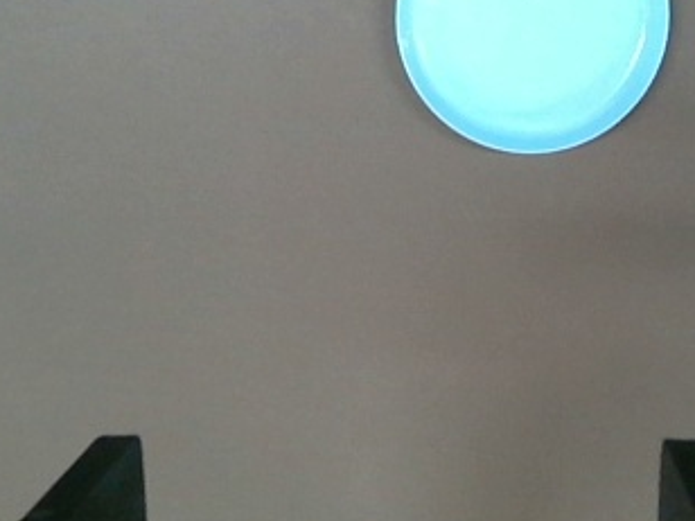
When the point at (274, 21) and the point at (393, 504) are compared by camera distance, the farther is the point at (393, 504).
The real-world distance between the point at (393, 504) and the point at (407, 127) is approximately 301 mm.
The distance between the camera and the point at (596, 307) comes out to 642 mm.
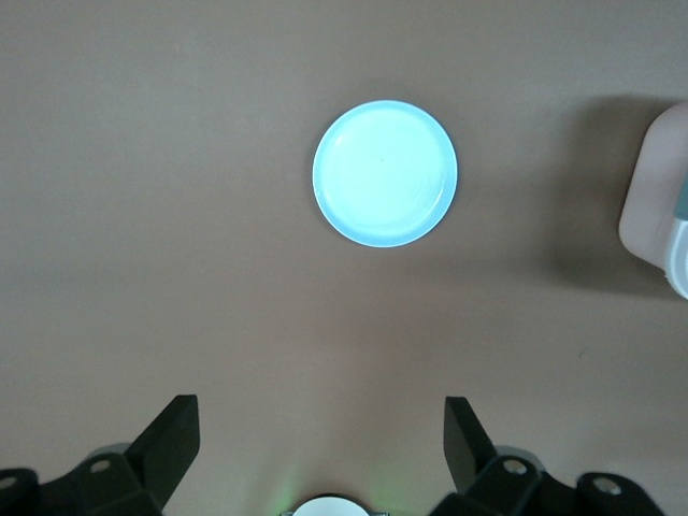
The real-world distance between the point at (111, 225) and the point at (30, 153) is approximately 140 mm.
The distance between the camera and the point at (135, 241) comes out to 593 mm.
